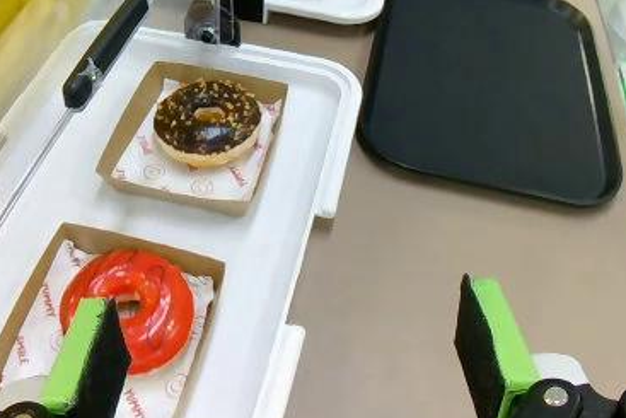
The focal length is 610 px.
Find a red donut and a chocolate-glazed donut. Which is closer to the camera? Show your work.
Red donut: at (137, 277), depth ≈ 40.7 cm
Chocolate-glazed donut: at (205, 123), depth ≈ 52.7 cm
Depths: 40.7 < 52.7
Closer to the camera: red donut
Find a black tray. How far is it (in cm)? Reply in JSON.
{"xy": [483, 91], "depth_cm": 60.8}
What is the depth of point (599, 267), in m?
0.466
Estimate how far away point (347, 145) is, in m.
0.521
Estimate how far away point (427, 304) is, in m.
0.446
